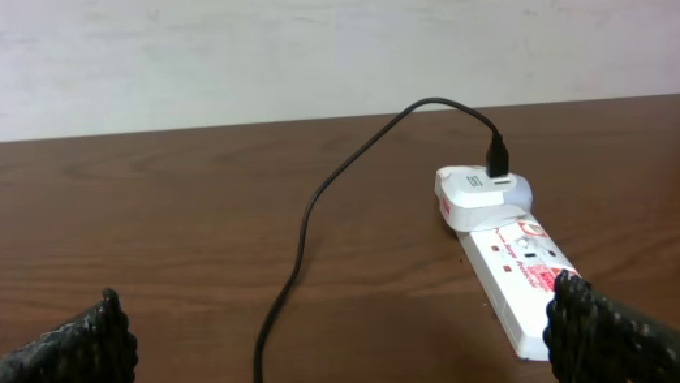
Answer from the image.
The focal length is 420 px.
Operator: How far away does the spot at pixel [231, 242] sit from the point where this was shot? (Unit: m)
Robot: Roughly 0.385 m
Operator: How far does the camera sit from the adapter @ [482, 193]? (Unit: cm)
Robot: Roughly 33.2 cm
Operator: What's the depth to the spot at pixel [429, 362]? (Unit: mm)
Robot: Roughly 273 mm
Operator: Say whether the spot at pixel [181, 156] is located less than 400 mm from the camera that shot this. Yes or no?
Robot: No
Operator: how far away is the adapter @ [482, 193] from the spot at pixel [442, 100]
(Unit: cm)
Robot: Roughly 29.6 cm
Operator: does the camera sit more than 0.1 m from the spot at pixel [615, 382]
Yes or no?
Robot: No
